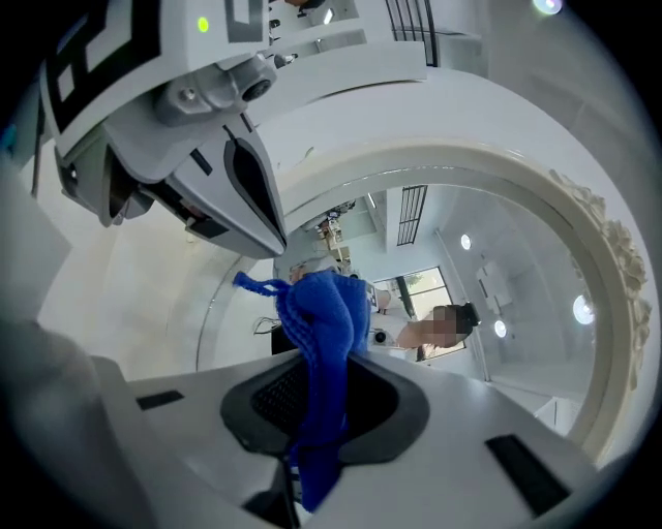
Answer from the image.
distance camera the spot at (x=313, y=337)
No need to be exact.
0.09 meters.

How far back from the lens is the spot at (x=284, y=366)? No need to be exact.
0.07 meters.

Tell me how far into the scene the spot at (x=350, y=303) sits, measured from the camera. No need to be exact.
0.10 meters.

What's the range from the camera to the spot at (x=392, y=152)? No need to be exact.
0.16 meters.

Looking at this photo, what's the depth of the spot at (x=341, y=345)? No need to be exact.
0.08 meters.

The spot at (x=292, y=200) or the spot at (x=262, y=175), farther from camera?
The spot at (x=292, y=200).

